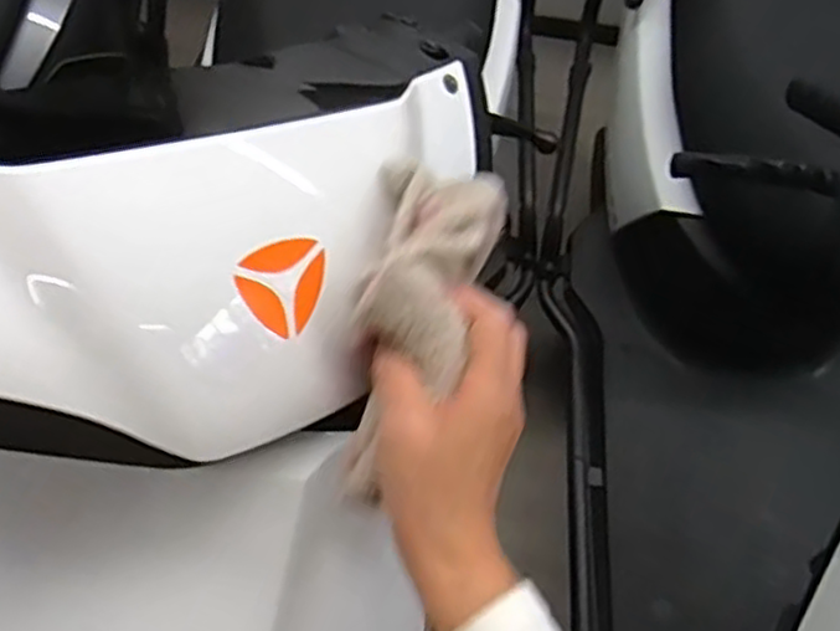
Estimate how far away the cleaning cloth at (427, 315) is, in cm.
41.6
